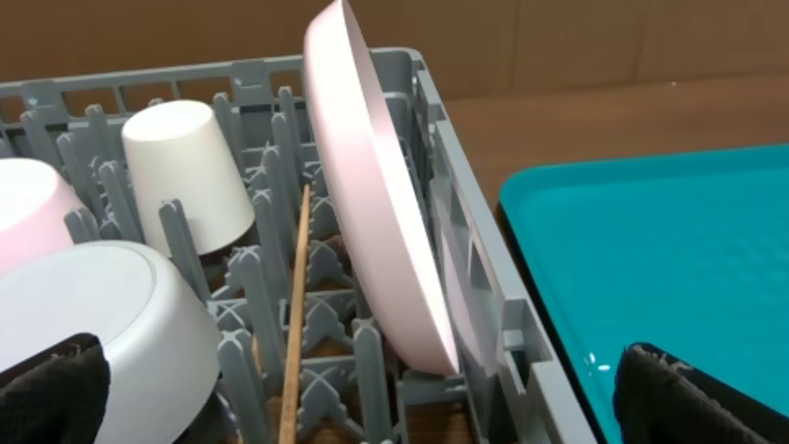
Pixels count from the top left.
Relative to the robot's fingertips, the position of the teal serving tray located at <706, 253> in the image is higher.
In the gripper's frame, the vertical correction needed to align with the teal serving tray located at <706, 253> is 12.9 centimetres down.
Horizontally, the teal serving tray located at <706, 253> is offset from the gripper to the right.
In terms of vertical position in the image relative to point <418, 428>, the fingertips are further up.
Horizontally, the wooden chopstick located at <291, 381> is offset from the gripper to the left.
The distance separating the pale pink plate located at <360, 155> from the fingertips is 9.0 centimetres.
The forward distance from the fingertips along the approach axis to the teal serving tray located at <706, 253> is 22.4 centimetres.
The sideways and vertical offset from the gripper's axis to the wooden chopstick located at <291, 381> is 3.5 centimetres left and 12.9 centimetres down.
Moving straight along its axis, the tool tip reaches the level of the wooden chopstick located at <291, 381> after 11.6 centimetres.
